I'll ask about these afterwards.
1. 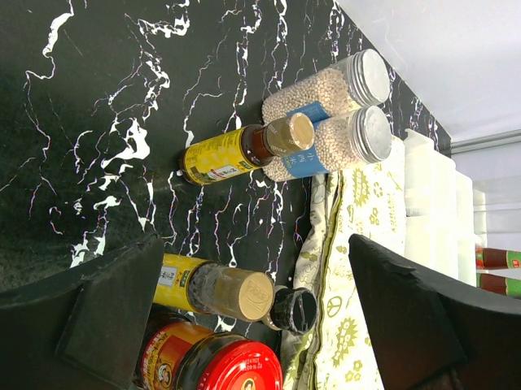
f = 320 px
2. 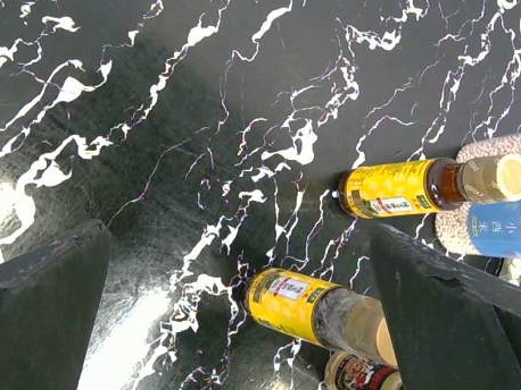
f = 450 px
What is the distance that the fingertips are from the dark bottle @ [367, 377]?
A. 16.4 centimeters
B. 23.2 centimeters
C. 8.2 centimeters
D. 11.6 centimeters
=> B. 23.2 centimeters
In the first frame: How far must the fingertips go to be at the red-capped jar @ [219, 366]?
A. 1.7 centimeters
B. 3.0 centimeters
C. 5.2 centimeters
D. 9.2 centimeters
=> D. 9.2 centimeters
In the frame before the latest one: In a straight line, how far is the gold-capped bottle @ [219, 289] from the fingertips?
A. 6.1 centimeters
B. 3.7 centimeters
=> A. 6.1 centimeters
